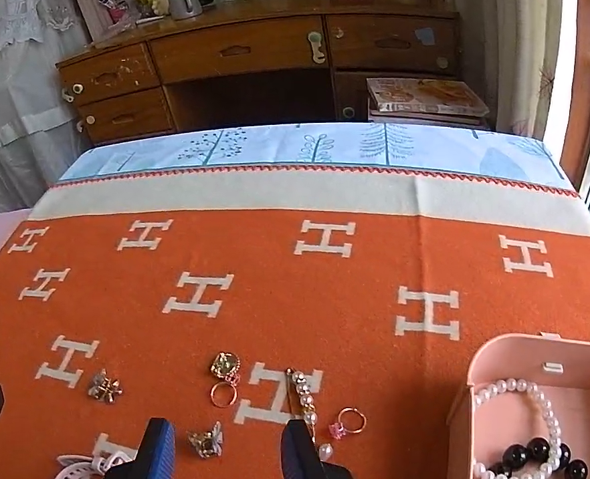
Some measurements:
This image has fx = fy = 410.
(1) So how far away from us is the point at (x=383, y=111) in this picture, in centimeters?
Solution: 80.8 centimeters.
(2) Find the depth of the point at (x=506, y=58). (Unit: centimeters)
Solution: 59.9 centimeters.
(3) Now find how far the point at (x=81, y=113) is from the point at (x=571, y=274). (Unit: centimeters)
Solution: 139.9 centimeters.
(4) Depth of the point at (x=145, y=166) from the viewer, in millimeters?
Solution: 503 millimeters.
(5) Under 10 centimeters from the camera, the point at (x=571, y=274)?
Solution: No.
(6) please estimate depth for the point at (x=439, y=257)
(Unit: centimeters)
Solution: 31.6 centimeters.
